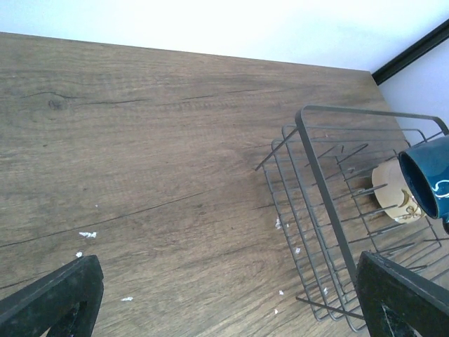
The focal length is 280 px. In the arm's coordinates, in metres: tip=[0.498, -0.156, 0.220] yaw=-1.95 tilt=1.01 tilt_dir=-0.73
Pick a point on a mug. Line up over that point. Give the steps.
Mug: pixel (424, 161)
Where the gripper would land: (123, 299)
Error right in the image ≈ 0.285 m
Error up in the image ≈ 0.142 m
Image right, in the arm's axes = (cos(yaw), sin(yaw)) = (cos(-1.95), sin(-1.95)) = (-0.370, -0.929)
Image up, in the arm's axes = (-sin(yaw), cos(yaw)) = (0.929, -0.370)
Move = error right · image right + error up · image up = 0.285 · (-0.370, -0.929) + 0.142 · (0.929, -0.370) = (0.026, -0.317) m
Target = tip + move = (0.498, -0.156) + (0.026, -0.317) = (0.524, -0.473) m
Length of the move = √(0.026² + (-0.317)²) = 0.318 m
Lined up before moving (within 0.02 m)? 0.318 ≥ 0.02, so no
